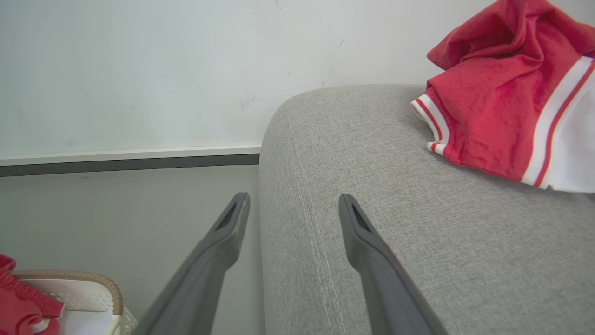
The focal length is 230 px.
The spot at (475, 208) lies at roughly 156 mm from the camera.
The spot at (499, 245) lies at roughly 136 mm from the camera.
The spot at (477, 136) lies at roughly 170 mm from the camera.
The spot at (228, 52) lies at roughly 509 mm from the camera.
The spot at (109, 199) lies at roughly 600 mm from the camera.
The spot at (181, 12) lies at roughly 445 mm from the camera.
